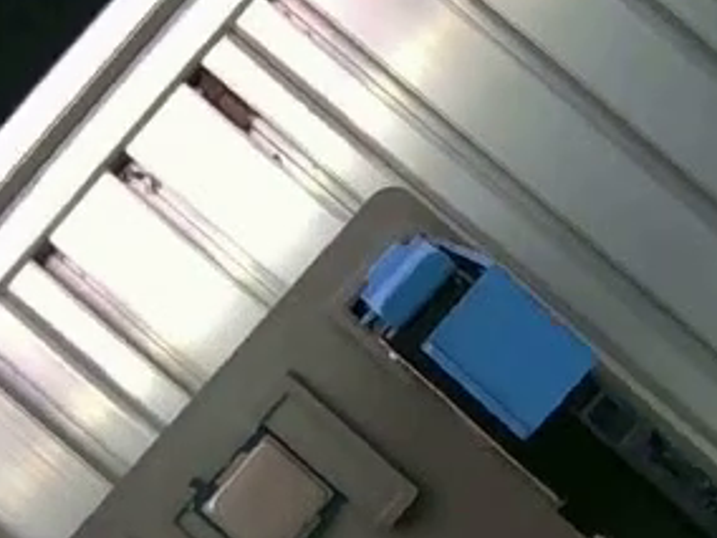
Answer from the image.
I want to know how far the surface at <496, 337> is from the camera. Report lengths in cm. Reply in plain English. The z-distance from the camera to the surface at <496, 337> is 18.3 cm.
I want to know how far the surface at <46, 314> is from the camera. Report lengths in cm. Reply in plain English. The z-distance from the camera to the surface at <46, 314> is 34.6 cm.
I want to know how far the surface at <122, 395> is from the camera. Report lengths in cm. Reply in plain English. The z-distance from the camera to the surface at <122, 395> is 34.5 cm.
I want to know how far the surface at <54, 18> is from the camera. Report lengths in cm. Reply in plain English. The z-distance from the camera to the surface at <54, 18> is 118.5 cm.
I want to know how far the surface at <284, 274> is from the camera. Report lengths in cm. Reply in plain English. The z-distance from the camera to the surface at <284, 274> is 34.5 cm.
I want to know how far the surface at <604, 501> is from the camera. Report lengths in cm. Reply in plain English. The z-distance from the camera to the surface at <604, 501> is 18.7 cm.
